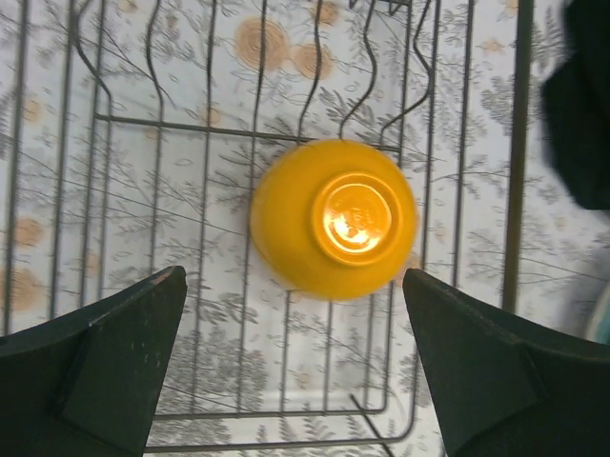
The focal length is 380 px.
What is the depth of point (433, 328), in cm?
11.9
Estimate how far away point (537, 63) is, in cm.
31.6
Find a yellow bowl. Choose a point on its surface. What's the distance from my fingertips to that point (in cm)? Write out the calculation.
Where the fingertips would meet: pixel (294, 277), depth ~ 14.9 cm
Yellow bowl: pixel (334, 214), depth ~ 20.0 cm
Ahead = object depth - fingertip depth = 20.0 - 14.9 = 5.1 cm
Right of the fingertips ~ 2.1 cm
Down from the fingertips ~ -2.7 cm
Distance = sqrt(ahead**2 + right**2 + down**2) = sqrt(5.1**2 + 2.1**2 + (-2.7)**2) = 6.1 cm
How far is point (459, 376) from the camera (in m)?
0.099
